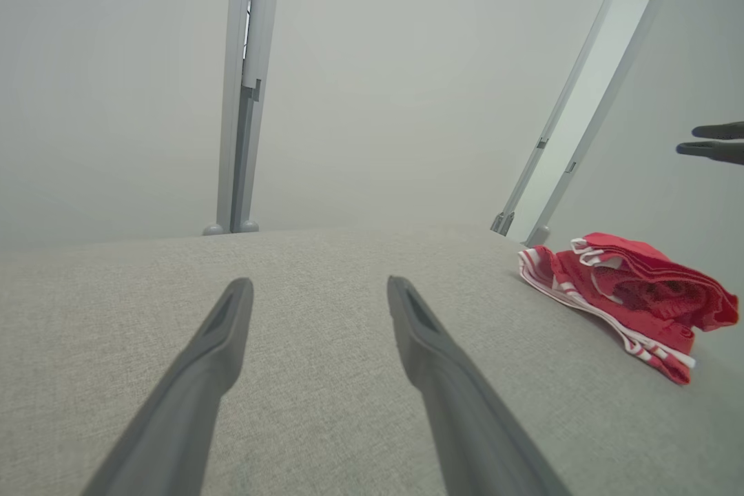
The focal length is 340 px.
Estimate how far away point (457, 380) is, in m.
0.069
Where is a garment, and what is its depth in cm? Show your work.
Pixel: (636, 296)
Opposite edges: (605, 320), (655, 248)
Apparent span = sqrt((655 - 605)^2 + (320 - 248)^2) = 88 px
Actual span ≈ 8.1 cm
Depth = focal length * actual span / apparent span = 340 * 8.1 / 88 = 31.3 cm
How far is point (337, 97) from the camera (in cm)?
65.1
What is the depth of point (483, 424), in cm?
6.0
